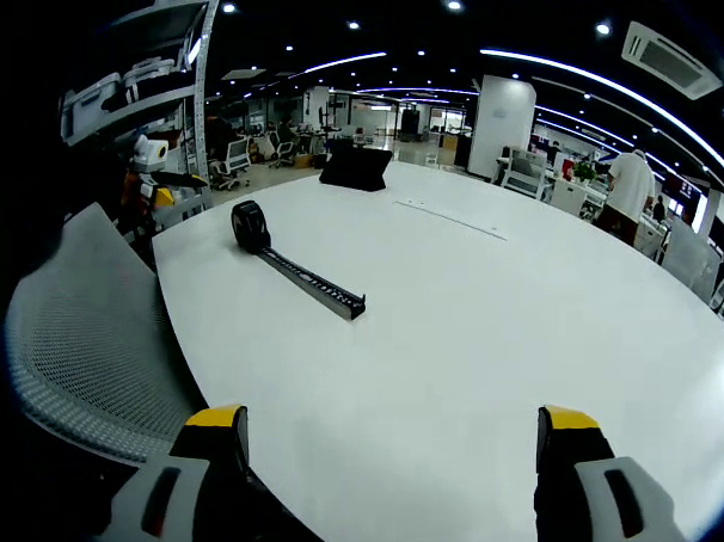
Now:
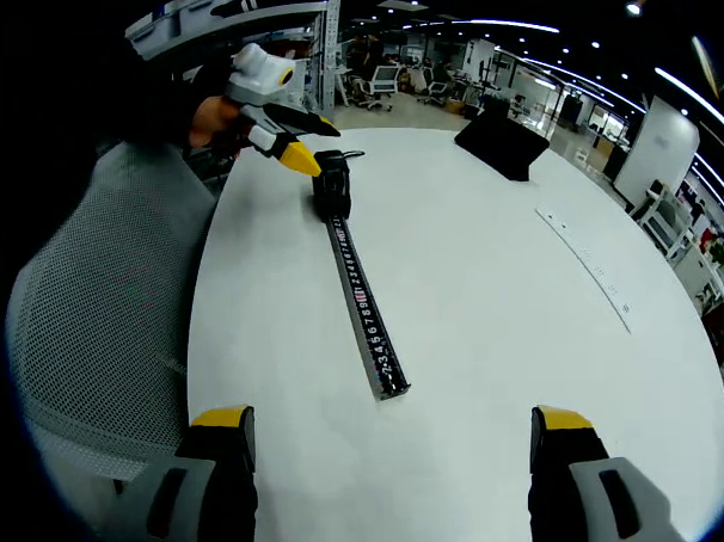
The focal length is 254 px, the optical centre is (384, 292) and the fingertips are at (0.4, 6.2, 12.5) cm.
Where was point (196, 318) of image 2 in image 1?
[181, 342]
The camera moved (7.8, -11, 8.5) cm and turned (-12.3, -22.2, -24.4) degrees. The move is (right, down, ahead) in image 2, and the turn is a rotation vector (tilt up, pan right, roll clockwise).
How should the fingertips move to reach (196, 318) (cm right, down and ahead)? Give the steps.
Same point in image 1: (181, 342)
Lens distortion: noticeable, but triangulation still works here
With the camera's turn undone = (181, 342) rotated by (12.3, 22.2, 24.4) degrees = (314, 230)
Shift in x = 314 − 196 = 118 px
Pixels from centre = 314 − 384 = -70 px
Depth = (focal length × move right − pixels from centre × move ahead) / shift = (254 × 7.8 − (-70) × 8.5) / 118 = (1981.2 − (-595)) / 118 = 2576.2 / 118 = 21.8 cm
Right of the camera ≈ -20.4 cm
Down from the camera ≈ 2.8 cm
From the fingertips = (right, down, depth) − fingertips = (-20.4, 2.8, 21.8) − (0.4, 6.2, 12.5) = (-20.8, -3.4, 9.3) cm
Between the fingers? no
